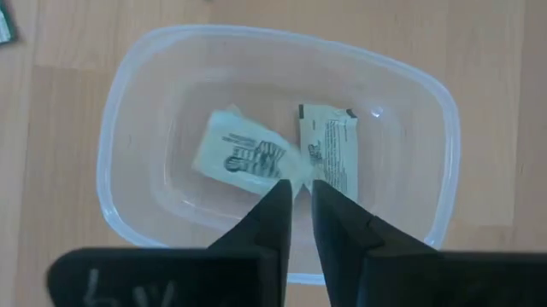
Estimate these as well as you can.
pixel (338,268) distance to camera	7.4 cm
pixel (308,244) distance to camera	15.2 cm
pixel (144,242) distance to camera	14.8 cm
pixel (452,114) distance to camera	16.1 cm
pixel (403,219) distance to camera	15.8 cm
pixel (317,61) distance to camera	15.6 cm
